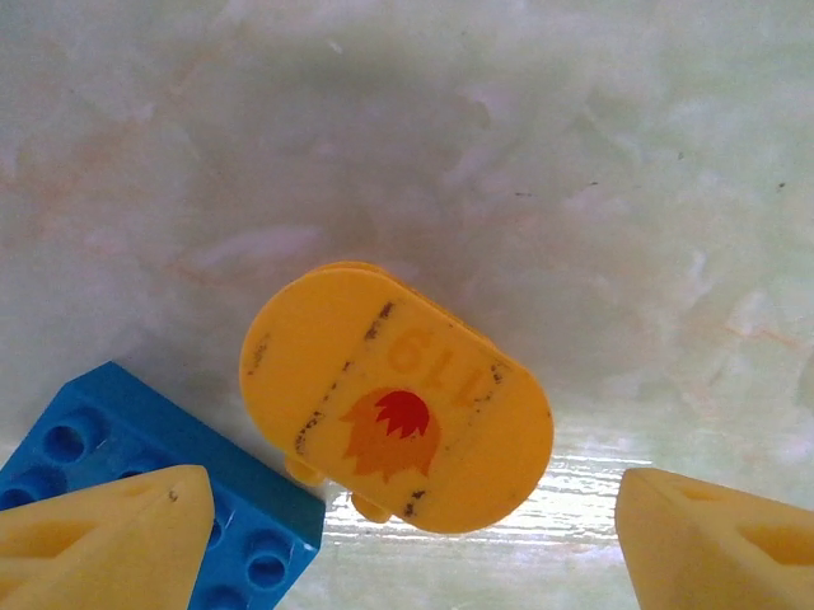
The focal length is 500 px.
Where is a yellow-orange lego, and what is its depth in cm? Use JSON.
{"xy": [383, 397], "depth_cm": 9.3}
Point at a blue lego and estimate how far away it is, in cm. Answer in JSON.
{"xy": [108, 428], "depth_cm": 10.2}
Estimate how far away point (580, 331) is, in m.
0.128
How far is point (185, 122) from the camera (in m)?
0.113
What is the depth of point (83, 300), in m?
0.117
